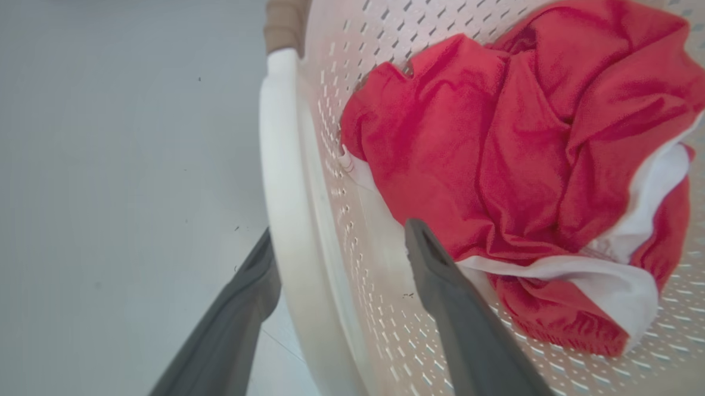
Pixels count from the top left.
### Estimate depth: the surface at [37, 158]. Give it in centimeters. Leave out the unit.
20.8

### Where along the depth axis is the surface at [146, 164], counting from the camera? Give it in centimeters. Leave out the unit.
21.4

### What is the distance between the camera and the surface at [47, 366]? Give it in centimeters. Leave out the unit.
22.4

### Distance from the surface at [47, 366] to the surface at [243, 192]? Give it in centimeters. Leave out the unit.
21.7

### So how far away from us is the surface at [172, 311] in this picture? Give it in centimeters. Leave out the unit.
22.6

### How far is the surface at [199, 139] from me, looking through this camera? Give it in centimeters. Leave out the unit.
21.4

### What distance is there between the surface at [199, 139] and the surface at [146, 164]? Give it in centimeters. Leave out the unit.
4.4

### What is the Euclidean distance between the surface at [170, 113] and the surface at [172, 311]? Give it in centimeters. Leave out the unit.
15.3

